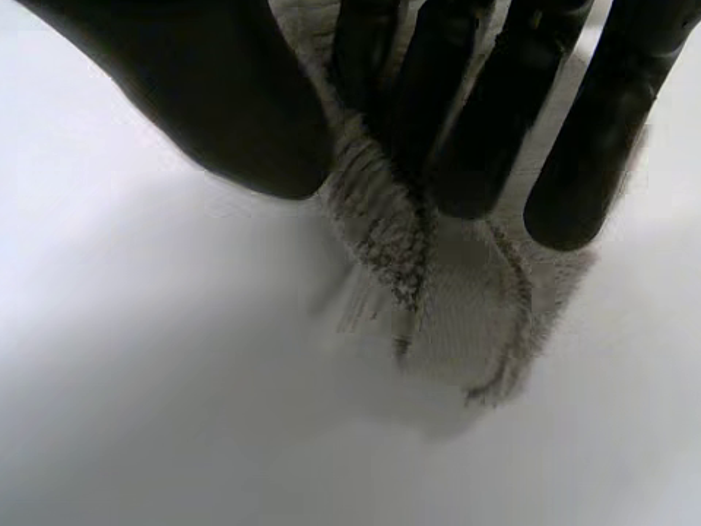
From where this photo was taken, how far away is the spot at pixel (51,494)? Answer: The camera sees the spot at pixel (51,494) at a depth of 135 millimeters.
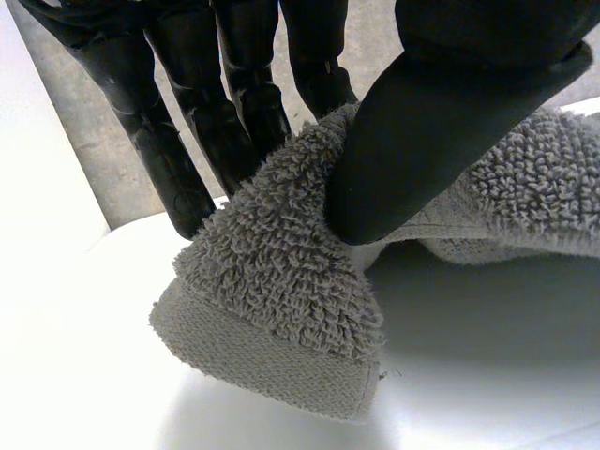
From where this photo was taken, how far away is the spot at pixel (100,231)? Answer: The camera sees the spot at pixel (100,231) at a depth of 580 millimeters.
